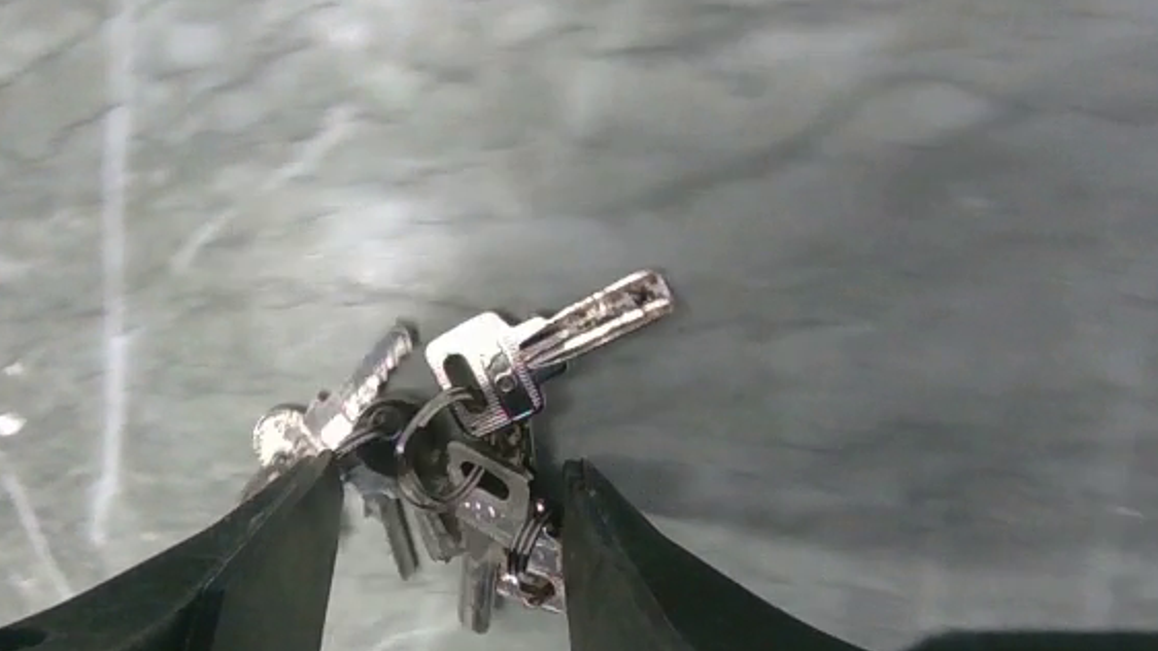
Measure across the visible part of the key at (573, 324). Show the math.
Actual size ~ 3.7 cm
Edges: (466, 387), (661, 274)
Size in the image = sqrt((661 - 466)**2 + (387 - 274)**2) = 225 px
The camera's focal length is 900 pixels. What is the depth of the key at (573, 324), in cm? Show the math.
Depth = focal length * actual size / size in the image = 900 * 3.7 / 225 = 14.8 cm
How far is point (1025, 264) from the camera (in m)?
0.12
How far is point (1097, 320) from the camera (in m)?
0.12
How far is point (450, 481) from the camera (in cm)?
15.5
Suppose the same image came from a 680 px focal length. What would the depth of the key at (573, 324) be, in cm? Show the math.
Depth = focal length * actual size / size in the image = 680 * 3.7 / 225 = 11.2 cm
